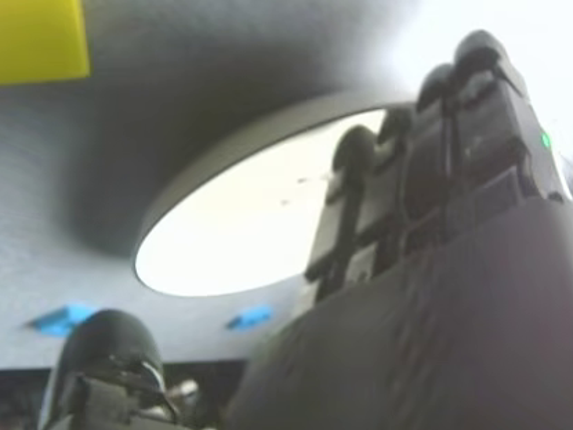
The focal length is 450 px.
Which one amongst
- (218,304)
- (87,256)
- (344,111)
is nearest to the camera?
(344,111)

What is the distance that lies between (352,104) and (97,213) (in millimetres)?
130

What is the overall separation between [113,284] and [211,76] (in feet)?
0.61

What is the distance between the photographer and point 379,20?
0.562 feet

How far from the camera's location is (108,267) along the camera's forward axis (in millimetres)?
278

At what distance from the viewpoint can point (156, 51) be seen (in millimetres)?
150

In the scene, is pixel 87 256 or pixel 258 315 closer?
pixel 87 256

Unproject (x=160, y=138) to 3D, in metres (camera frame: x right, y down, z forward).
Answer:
(-0.050, -0.031, 0.189)

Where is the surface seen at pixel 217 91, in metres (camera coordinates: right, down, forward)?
(-0.026, -0.047, 0.176)

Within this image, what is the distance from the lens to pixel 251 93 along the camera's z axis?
0.18 meters

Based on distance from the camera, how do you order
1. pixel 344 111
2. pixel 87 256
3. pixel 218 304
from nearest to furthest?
pixel 344 111
pixel 87 256
pixel 218 304

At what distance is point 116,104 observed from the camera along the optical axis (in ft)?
0.54

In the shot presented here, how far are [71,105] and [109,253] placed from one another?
122mm

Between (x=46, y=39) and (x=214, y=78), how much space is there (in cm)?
6.3

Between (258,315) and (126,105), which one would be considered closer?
(126,105)

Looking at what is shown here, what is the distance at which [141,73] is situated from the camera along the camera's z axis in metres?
0.15

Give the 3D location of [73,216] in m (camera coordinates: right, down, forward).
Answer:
(-0.094, 0.001, 0.216)

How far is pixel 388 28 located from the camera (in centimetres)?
17.8

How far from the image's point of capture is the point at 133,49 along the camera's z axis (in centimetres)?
14.6

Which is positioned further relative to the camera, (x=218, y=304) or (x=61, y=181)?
(x=218, y=304)

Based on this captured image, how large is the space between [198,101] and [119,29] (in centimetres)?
4.3

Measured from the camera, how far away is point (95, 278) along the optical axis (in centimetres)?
28.5

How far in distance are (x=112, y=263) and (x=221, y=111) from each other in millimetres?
135
